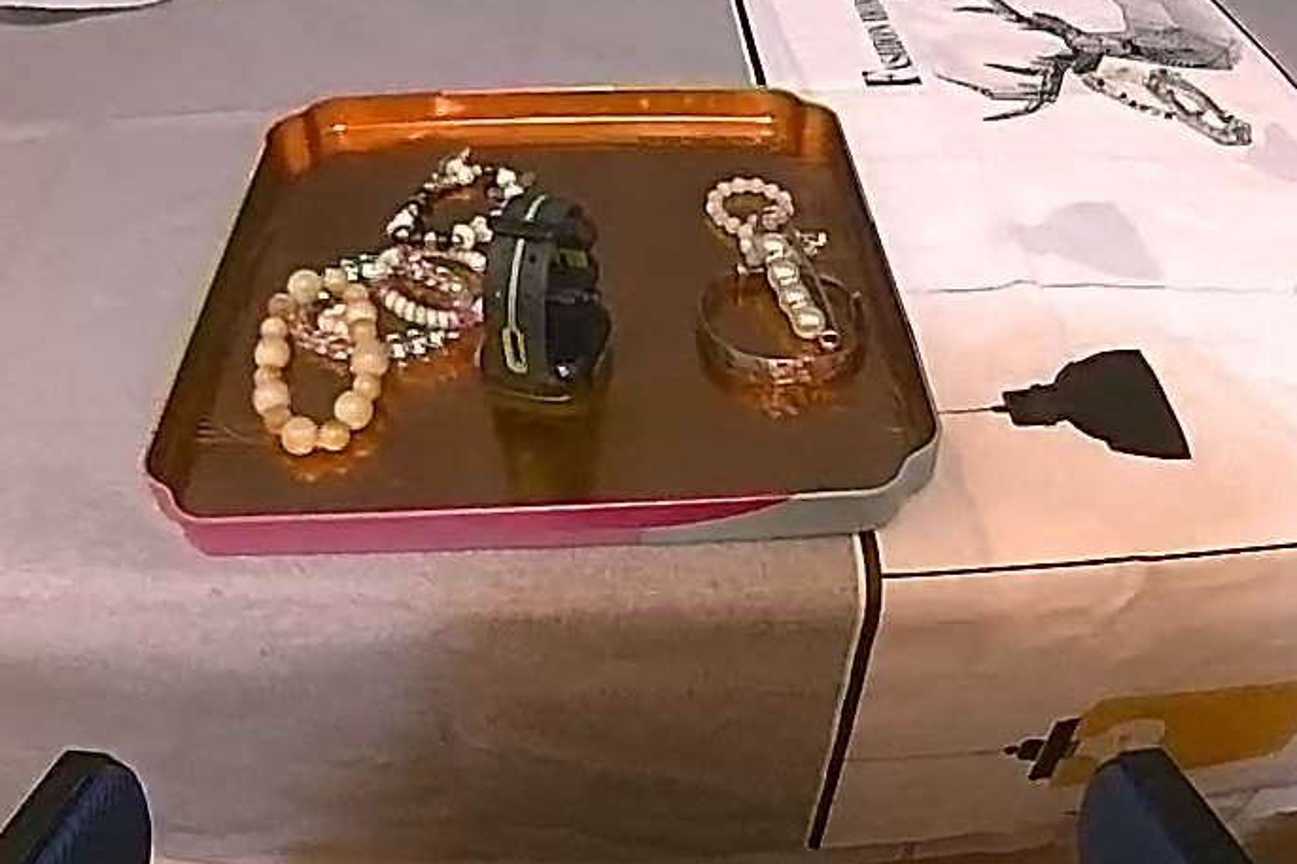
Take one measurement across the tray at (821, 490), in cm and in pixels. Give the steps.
Actual size ≈ 25.8 cm
Edges: (194, 329), (900, 302)
Apparent size = sqrt((900 - 194)^2 + (329 - 302)^2) = 707 px
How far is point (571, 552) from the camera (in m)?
0.341
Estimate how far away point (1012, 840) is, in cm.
44.8
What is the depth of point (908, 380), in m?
0.375
